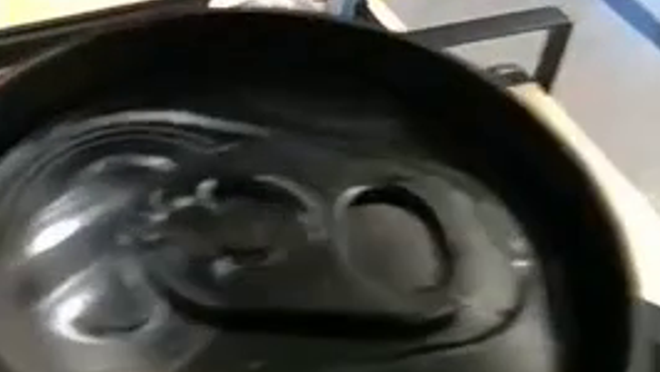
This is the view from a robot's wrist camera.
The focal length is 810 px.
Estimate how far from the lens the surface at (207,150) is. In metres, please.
0.087m, roughly.
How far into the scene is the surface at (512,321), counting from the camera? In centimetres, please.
Looks like 8.1cm.
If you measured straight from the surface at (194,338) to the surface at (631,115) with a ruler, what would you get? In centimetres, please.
roughly 195.0cm
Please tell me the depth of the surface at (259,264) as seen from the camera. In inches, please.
The depth is 3.1in.
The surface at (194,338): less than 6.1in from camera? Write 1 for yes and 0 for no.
1
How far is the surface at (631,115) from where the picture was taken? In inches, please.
Roughly 74.7in.
